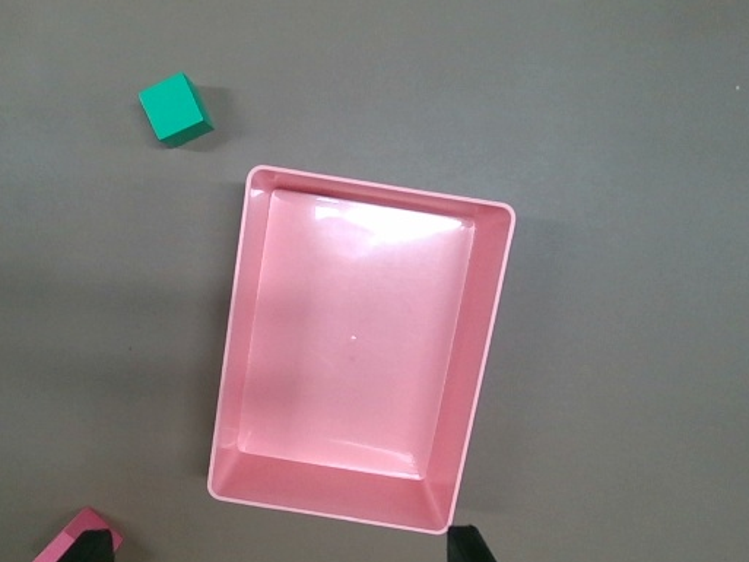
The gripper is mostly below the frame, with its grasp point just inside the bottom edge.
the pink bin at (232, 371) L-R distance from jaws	Left: 2.8 inches
